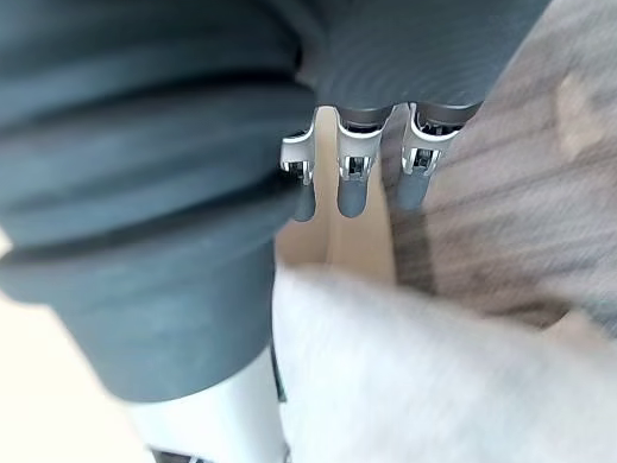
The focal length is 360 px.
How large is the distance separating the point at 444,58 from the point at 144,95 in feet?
0.191

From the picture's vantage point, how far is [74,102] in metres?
0.041

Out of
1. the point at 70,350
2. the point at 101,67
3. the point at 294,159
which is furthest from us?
the point at 70,350

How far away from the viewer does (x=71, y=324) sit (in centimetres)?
5.5

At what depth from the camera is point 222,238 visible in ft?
0.173

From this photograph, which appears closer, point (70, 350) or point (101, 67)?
point (101, 67)

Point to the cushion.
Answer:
(464, 413)

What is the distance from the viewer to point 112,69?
0.041 meters

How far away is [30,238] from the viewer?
49 millimetres

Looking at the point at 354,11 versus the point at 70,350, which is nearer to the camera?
the point at 354,11

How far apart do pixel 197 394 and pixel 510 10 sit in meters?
0.086

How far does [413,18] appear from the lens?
0.199 ft

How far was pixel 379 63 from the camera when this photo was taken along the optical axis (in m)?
0.071

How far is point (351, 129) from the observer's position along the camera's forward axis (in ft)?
0.462

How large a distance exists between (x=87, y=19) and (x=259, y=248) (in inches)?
1.43

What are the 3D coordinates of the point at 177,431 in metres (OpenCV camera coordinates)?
(-0.023, 0.035, 0.064)

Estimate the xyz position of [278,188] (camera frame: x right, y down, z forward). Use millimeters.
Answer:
(-5, -7, 60)
